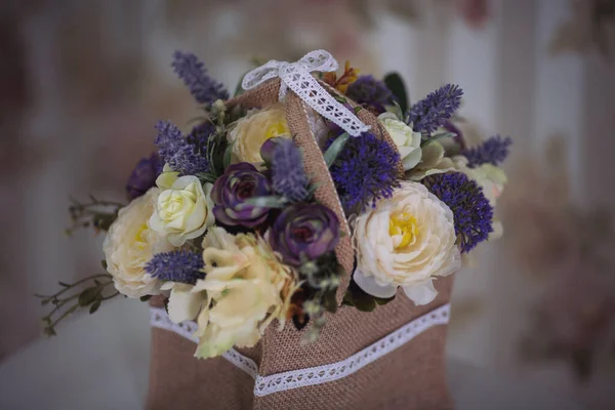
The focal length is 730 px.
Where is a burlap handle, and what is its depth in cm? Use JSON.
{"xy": [315, 158], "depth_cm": 50.6}
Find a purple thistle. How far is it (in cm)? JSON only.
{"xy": [463, 206], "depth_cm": 55.0}
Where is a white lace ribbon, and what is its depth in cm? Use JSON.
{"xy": [318, 370], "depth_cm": 55.9}
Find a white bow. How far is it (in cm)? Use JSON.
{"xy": [308, 87], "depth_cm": 53.3}
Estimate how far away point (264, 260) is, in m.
0.48
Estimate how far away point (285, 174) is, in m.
0.47
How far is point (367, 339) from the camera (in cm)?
59.9
